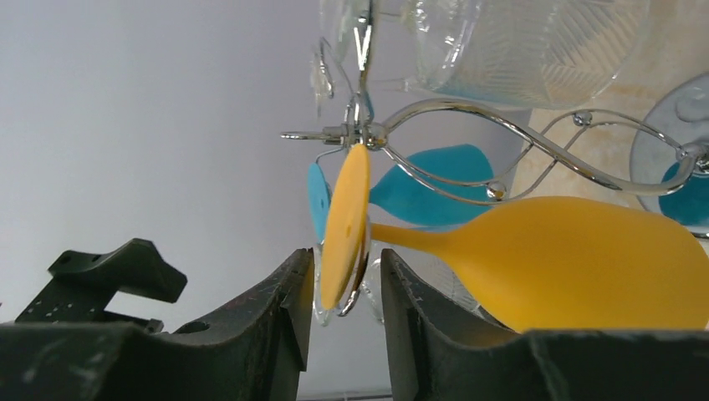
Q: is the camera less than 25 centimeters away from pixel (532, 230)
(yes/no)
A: Yes.
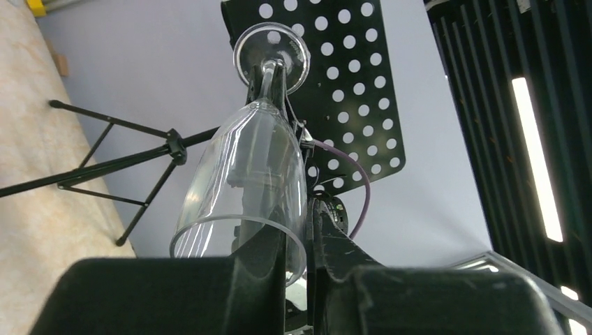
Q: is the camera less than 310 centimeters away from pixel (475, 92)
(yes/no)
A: Yes.
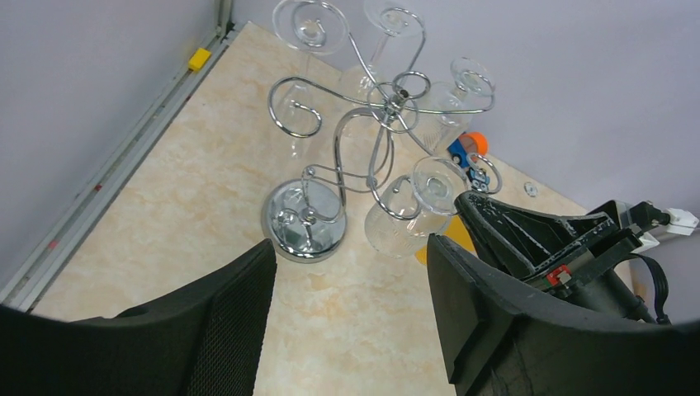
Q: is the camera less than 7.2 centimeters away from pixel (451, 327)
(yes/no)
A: No.
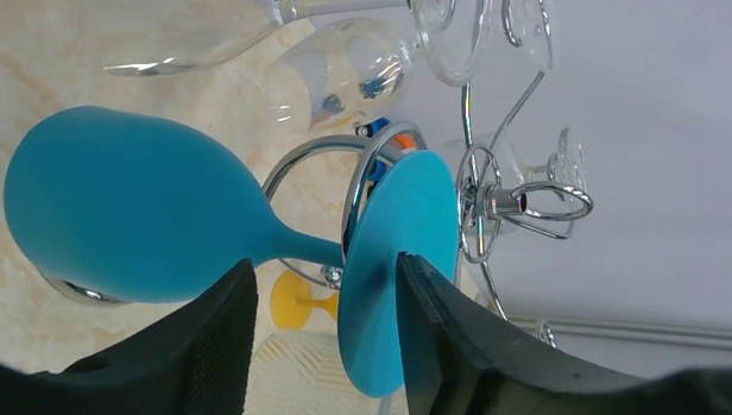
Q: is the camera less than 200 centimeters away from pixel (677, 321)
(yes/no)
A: Yes.
